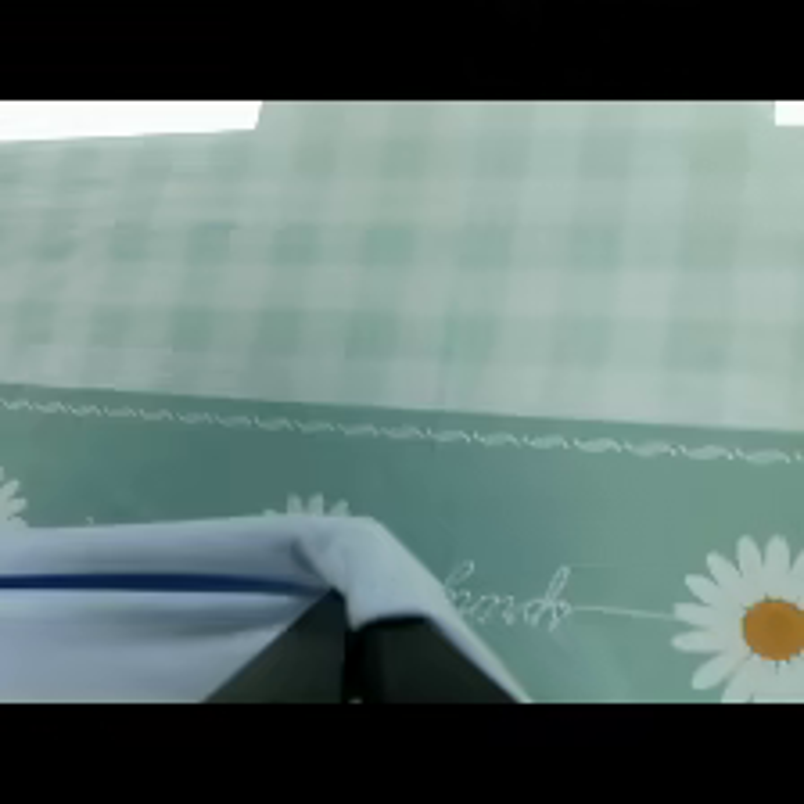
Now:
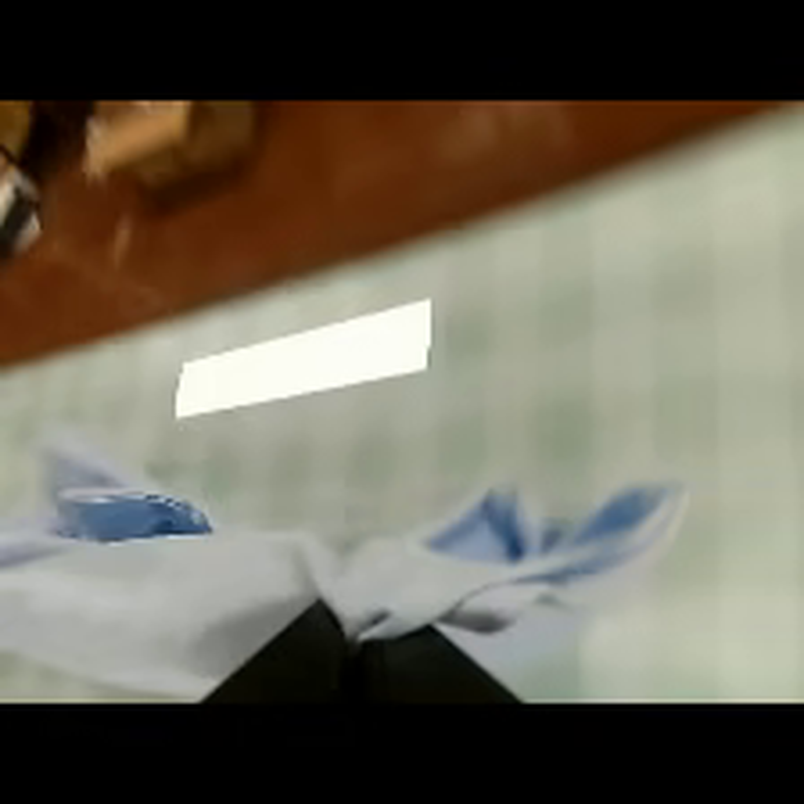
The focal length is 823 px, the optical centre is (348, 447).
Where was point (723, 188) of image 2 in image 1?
out of view
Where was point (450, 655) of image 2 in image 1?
on the gripper
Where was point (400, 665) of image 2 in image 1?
on the gripper
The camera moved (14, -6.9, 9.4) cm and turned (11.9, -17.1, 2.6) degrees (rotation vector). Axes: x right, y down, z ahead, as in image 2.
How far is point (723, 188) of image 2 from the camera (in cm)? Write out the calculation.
Match in image 1: out of view, so can't triangulate
Depth by eye ≈ 49.2 cm
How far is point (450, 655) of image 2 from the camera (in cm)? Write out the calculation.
Match in image 1: it moves with the camera, so can't triangulate
Depth by eye ≈ 15.1 cm
